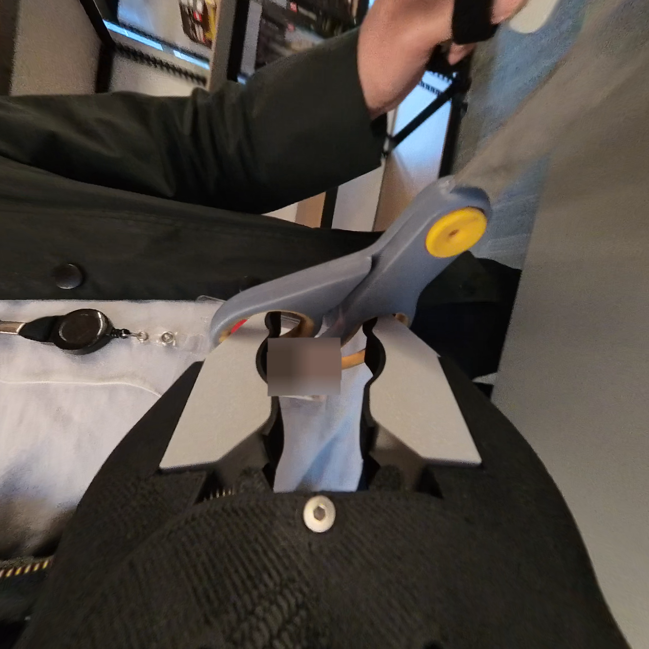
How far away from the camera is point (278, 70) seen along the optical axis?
231mm

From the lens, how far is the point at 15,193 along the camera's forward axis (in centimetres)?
22.4

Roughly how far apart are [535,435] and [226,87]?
409 millimetres

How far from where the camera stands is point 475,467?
62 millimetres

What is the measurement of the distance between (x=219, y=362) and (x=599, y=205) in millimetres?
268

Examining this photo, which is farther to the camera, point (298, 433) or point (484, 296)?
point (484, 296)

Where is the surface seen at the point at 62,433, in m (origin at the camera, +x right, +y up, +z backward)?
(-0.194, -0.081, -0.202)

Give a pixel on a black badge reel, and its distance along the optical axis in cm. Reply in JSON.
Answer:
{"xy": [80, 333], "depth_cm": 21.1}

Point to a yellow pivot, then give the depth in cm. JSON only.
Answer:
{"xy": [454, 232], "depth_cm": 8.4}

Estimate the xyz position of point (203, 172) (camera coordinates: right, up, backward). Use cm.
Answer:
(-12.7, 15.9, -28.6)

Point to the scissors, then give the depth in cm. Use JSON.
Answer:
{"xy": [351, 281], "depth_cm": 9.7}

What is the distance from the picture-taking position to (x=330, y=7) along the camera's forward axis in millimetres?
1152

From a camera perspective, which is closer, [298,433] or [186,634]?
[186,634]

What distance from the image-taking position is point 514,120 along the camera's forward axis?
65 mm

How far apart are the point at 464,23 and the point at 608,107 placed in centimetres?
13.0

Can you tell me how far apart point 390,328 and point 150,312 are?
220 millimetres

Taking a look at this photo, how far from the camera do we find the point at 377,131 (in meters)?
0.246

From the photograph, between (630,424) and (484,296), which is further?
(484,296)

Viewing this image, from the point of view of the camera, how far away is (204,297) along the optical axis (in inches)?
9.74

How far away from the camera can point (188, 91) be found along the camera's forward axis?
5.032 feet
